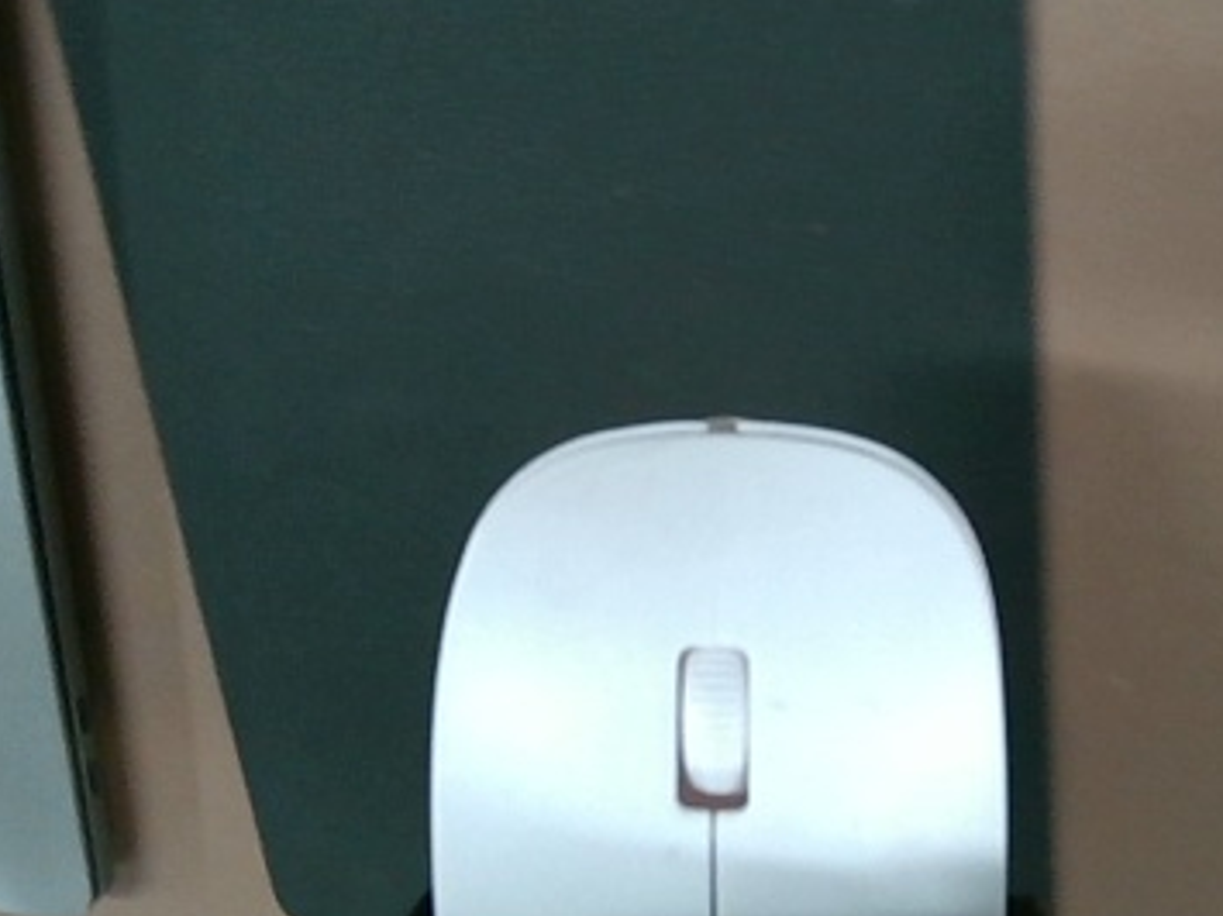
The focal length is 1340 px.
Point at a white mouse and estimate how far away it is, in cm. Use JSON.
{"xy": [721, 769], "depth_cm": 12.4}
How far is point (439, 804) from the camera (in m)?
0.128
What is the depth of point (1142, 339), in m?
0.208
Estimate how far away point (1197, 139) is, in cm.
19.7
